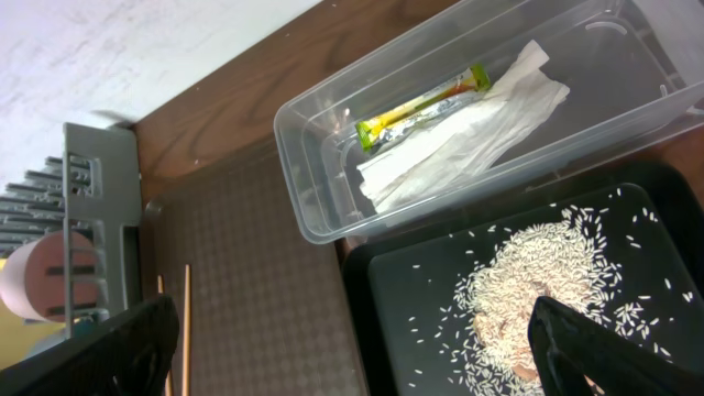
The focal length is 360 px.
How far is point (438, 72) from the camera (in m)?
0.357
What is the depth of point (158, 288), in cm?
48.5
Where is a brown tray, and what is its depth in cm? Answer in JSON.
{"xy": [272, 336], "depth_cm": 40.0}
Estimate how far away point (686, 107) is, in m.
0.253
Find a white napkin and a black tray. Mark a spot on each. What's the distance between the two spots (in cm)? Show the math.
White napkin: at (448, 152), depth ≈ 34.1 cm
Black tray: at (380, 260), depth ≈ 36.6 cm
Offset across the image ≈ 12.5 cm
Depth offset = 36.6 - 34.1 = 2.5 cm
Distance = sqrt(offset across the image^2 + depth offset^2) = sqrt(12.5^2 + 2.5^2) = 12.7 cm
